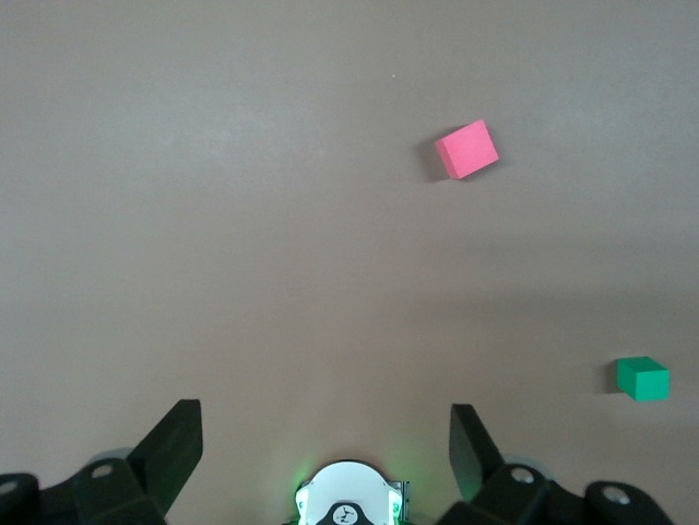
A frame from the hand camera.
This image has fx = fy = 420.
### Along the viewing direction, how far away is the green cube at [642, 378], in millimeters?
646 millimeters

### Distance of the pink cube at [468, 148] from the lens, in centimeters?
57.3 centimeters

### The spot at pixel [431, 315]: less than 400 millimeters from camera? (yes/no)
No

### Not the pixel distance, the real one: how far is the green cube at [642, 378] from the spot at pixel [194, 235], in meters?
0.730 meters

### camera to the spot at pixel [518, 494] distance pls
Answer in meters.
0.097 meters

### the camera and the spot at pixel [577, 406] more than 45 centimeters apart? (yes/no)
Yes

